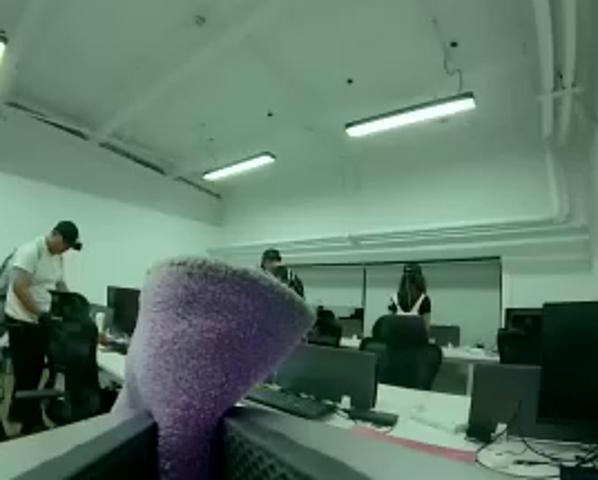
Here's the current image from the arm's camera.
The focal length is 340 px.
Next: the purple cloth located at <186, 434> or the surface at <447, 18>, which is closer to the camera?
The purple cloth located at <186, 434> is in front.
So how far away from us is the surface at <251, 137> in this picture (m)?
Approximately 4.472 m.
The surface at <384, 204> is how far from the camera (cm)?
Around 441.0 cm.
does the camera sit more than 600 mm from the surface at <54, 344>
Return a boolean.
true
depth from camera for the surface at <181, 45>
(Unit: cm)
I'd estimate 286.2 cm.
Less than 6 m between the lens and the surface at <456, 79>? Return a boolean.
true
